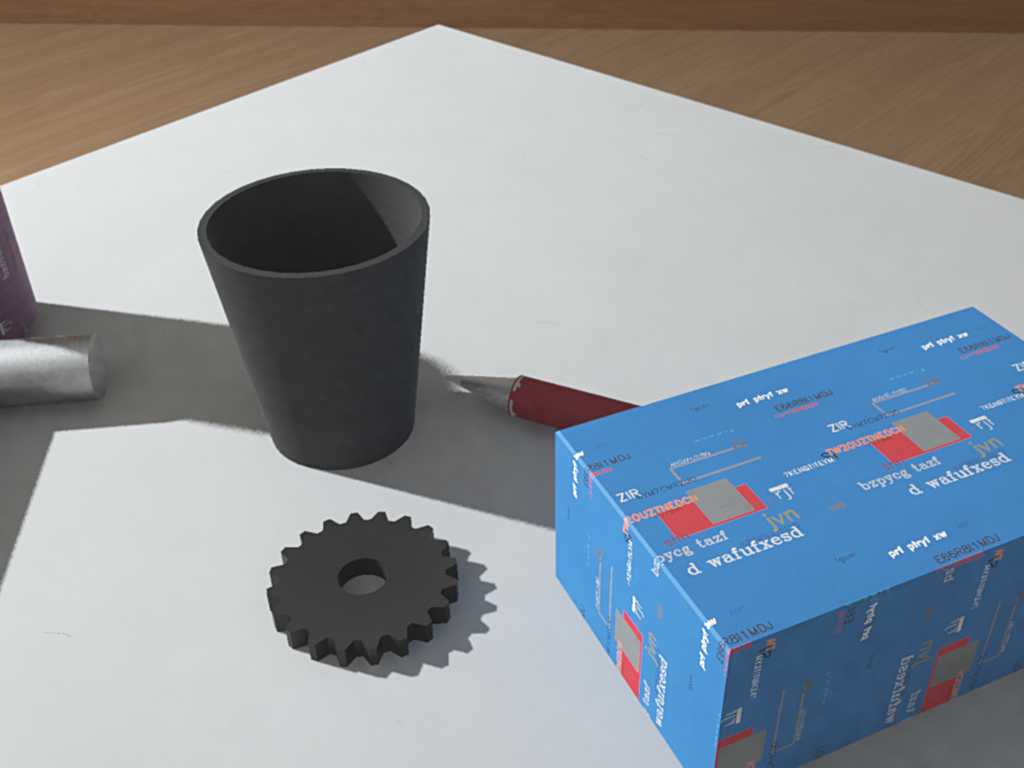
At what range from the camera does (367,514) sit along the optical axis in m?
0.401

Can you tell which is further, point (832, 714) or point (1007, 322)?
point (1007, 322)

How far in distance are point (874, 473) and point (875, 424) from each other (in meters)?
0.023

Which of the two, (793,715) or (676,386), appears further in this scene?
(676,386)

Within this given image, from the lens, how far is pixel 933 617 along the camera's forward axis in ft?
0.984

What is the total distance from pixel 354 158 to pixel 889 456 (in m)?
0.399

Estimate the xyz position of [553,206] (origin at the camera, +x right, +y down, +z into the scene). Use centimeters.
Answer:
(2.1, -9.2, 58.7)

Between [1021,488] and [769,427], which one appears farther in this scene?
[769,427]

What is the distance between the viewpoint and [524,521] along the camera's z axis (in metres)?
0.397

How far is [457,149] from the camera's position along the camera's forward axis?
25.42 inches

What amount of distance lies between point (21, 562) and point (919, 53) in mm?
2991

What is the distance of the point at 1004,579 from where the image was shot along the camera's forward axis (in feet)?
1.000

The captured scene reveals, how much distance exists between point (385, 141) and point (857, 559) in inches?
17.30

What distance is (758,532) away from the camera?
0.988 feet

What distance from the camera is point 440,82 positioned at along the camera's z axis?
0.728 metres

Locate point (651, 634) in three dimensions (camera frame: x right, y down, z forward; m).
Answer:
(0.038, 0.068, 0.310)

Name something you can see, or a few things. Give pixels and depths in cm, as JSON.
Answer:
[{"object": "gear", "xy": [371, 616], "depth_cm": 35.2}]

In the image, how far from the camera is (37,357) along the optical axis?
44.2 cm
